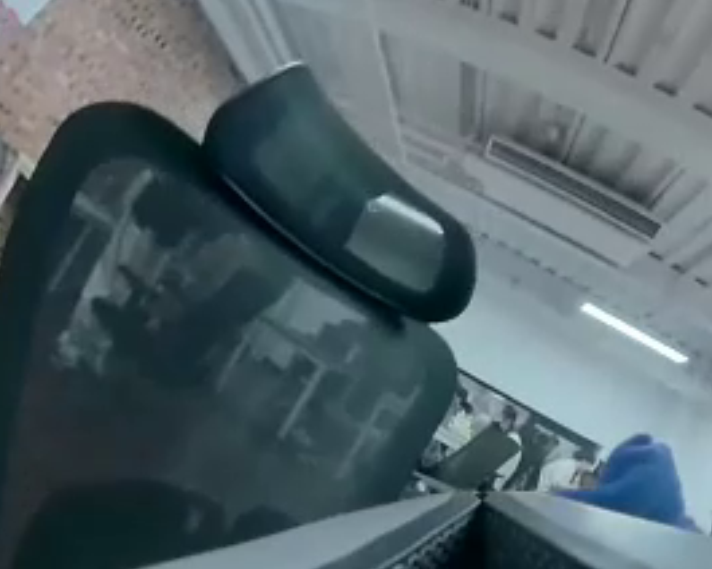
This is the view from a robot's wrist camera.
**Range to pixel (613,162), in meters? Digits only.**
2.317

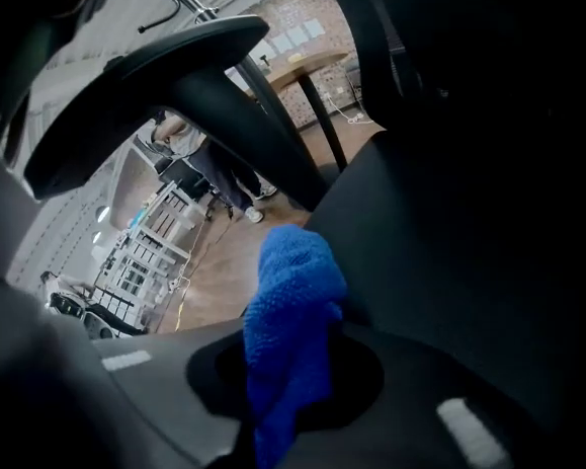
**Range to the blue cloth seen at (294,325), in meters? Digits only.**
0.065

